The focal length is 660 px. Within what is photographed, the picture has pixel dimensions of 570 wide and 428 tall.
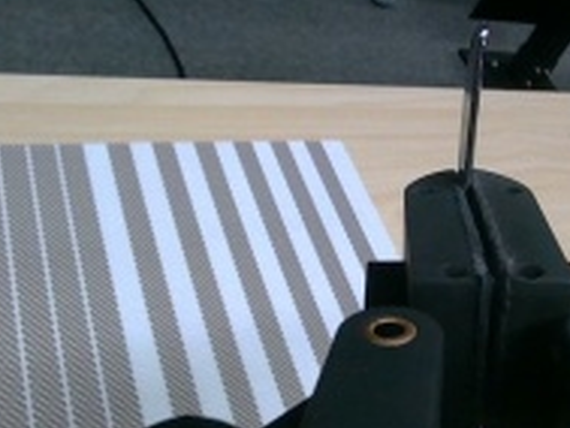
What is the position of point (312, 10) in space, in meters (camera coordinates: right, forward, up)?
(0.077, 1.768, 0.553)

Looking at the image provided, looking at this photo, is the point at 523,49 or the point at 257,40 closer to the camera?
the point at 257,40

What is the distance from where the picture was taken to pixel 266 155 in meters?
0.39

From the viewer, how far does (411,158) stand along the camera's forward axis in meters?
0.43

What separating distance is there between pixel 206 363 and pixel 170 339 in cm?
1.9

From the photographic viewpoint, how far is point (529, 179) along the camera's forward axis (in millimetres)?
451

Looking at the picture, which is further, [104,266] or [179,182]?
[179,182]

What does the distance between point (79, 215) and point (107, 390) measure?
0.09 m

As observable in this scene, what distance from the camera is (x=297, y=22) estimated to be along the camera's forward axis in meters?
1.71

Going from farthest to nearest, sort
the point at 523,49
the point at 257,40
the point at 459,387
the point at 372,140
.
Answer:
the point at 523,49
the point at 257,40
the point at 372,140
the point at 459,387

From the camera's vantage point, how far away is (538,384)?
0.257 ft

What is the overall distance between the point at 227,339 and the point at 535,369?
23.7 cm

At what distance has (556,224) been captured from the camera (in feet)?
1.41

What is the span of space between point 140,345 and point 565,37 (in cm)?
171.2

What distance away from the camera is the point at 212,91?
0.41 m

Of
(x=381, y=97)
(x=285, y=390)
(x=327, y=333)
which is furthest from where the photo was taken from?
(x=381, y=97)

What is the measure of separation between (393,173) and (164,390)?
0.650ft

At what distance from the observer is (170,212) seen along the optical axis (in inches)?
13.42

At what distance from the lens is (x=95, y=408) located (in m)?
0.27

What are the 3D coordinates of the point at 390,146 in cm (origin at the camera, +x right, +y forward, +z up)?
(7.0, 42.6, 4.5)

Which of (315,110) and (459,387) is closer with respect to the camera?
(459,387)

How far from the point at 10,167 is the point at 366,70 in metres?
1.43

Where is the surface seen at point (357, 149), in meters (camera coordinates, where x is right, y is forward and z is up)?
(0.047, 0.415, 0.041)
